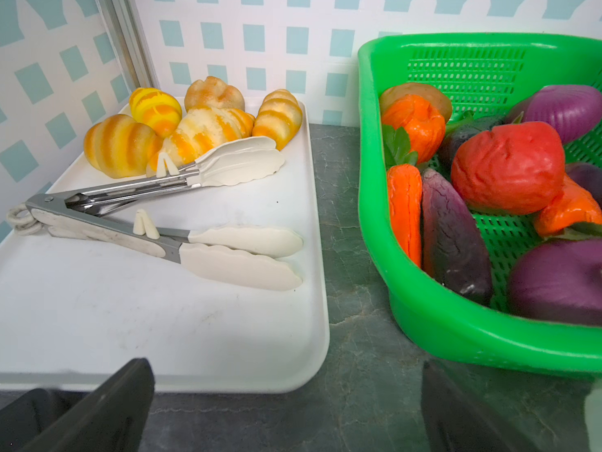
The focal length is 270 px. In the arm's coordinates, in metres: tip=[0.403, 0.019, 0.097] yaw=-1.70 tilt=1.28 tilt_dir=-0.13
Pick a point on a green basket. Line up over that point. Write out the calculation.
Green basket: pixel (438, 322)
Spot straight below the gripper: (280, 437)
Error right in the picture ≈ 0.061 m
Error up in the picture ≈ 0.018 m
Picture right, in the arm's axes = (cos(yaw), sin(yaw)) = (cos(-1.70), sin(-1.70)) = (-0.129, -0.992)
Picture up, in the arm's axes = (-sin(yaw), cos(yaw)) = (0.992, -0.129)
Move = error right × picture right + error up × picture up = 0.061 × (-0.129, -0.992) + 0.018 × (0.992, -0.129) = (0.010, -0.063) m
Goal = tip + move = (0.403, 0.019) + (0.010, -0.063) = (0.413, -0.044) m
Length of the move = √(0.010² + (-0.063)²) = 0.064 m
Lined up before the move (within 0.02 m)? 0.064 ≥ 0.02, so no
